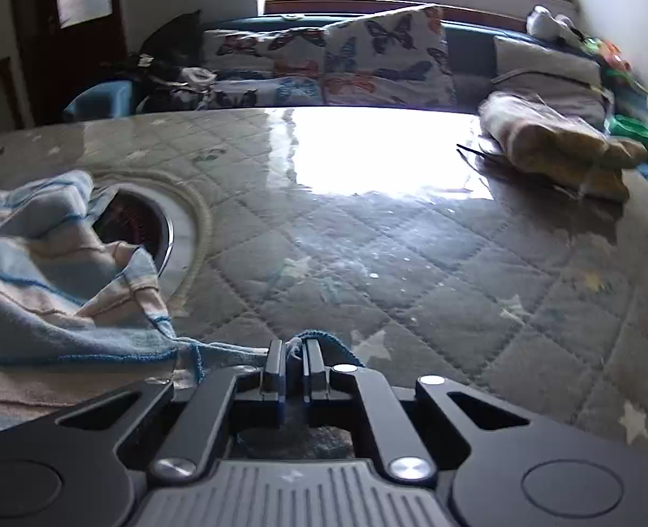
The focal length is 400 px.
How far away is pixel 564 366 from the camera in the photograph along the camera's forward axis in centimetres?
17.5

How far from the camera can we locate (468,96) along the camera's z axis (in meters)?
1.706

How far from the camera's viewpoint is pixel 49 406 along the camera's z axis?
133mm

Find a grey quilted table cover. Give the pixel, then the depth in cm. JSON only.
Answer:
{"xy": [400, 289], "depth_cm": 22.2}

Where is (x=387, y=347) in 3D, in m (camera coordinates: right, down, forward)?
(0.031, 0.040, 0.190)

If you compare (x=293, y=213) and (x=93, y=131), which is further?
(x=93, y=131)

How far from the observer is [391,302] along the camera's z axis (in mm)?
214

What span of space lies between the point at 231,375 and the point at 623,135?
1845 millimetres

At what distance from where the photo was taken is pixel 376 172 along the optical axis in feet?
1.117

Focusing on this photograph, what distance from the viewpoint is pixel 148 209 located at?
29.9 centimetres

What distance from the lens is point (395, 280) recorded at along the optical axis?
22.8 cm

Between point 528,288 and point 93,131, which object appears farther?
point 93,131

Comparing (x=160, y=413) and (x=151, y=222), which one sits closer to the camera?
(x=160, y=413)

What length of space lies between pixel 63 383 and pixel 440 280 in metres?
0.205

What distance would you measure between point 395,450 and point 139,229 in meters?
0.269

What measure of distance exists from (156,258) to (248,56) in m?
1.683

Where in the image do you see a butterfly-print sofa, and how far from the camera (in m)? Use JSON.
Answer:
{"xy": [346, 58], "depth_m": 1.622}

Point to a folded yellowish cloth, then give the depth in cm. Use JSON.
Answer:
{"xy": [557, 144], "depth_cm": 31.1}

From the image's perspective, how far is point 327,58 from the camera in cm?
162.6

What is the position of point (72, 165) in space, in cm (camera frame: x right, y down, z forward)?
(-28.2, -11.0, 37.8)
